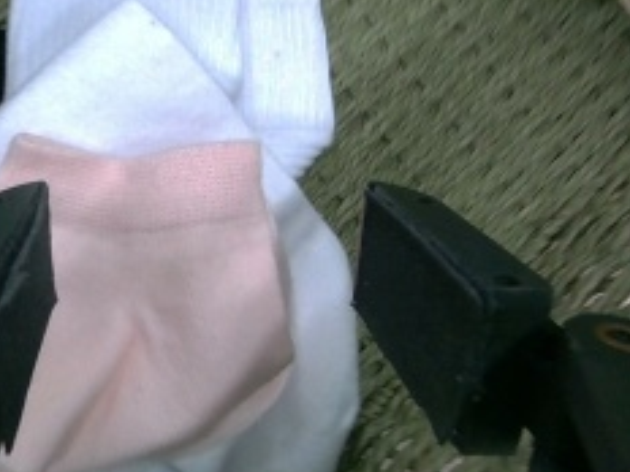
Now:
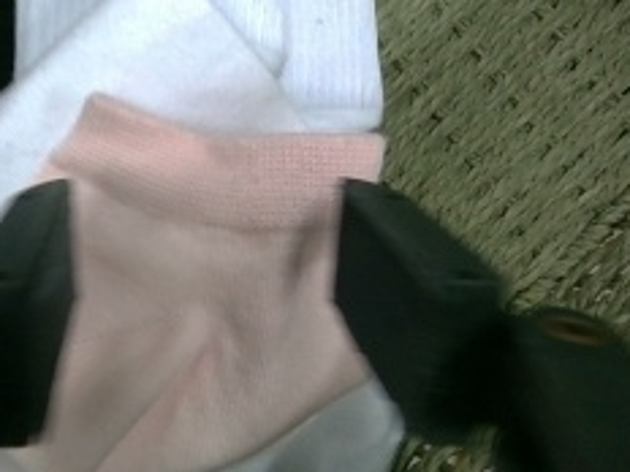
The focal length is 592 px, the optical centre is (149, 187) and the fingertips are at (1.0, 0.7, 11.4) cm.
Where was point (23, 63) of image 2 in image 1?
[11, 87]
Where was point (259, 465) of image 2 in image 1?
[217, 449]
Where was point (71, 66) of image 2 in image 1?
[53, 88]
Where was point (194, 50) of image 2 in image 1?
[158, 75]
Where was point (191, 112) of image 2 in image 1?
[156, 128]
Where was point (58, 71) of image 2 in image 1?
[41, 93]
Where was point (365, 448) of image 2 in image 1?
[315, 434]
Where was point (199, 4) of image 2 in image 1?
[163, 36]
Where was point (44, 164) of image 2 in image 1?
[26, 169]
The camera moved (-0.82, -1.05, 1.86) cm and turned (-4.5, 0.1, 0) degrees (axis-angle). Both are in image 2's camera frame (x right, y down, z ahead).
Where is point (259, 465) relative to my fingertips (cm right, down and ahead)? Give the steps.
In image 1: (217, 449)
Lens distortion: small
Corrected for the turn = (217, 449) rotated by (4.5, -0.1, 0) degrees = (214, 395)
Disparity in y = 395 - 465 = -70 px
Pixels from centre = 395 - 187 = 208 px
Depth = (focal length × move down - pixels from centre × move ahead) / disparity = (592 × (-1.05) - 208 × 1.86) / (-70) = (-621.6 - 386.88) / (-70) = -1008.48 / (-70) = 14.4 cm
Right of the camera = (x - centre x) × depth / focal length = (259 - 149) × 14.4 / 592 = 2.7 cm
Down from the camera = (y - centre y) × depth / focal length = (465 - 187) × 14.4 / 592 = 6.8 cm
From the fingertips = (right, down, depth) - fingertips = (2.7, 6.8, 14.4) - (1.0, 0.7, 11.4) = (1.7, 6.1, 3.0) cm
Between the fingers? no
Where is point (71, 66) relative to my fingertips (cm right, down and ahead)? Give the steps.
In image 1: (53, 88)
Lens distortion: small
Corrected for the turn = (53, 88) rotated by (4.5, -0.1, 0) degrees = (50, 39)
Disparity in y = 39 - 66 = -27 px
Pixels from centre = 39 - 187 = -148 px
Depth = (focal length × move down - pixels from centre × move ahead) / disparity = (592 × (-1.05) - (-148) × 1.86) / (-27) = (-621.6 - (-275.28)) / (-27) = -346.32 / (-27) = 12.8 cm
Right of the camera = (x - centre x) × depth / focal length = (71 - 149) × 12.8 / 592 = -1.7 cm
Down from the camera = (y - centre y) × depth / focal length = (66 - 187) × 12.8 / 592 = -2.6 cm
From the fingertips = (right, down, depth) - fingertips = (-1.7, -2.6, 12.8) - (1.0, 0.7, 11.4) = (-2.7, -3.3, 1.4) cm
Between the fingers? no
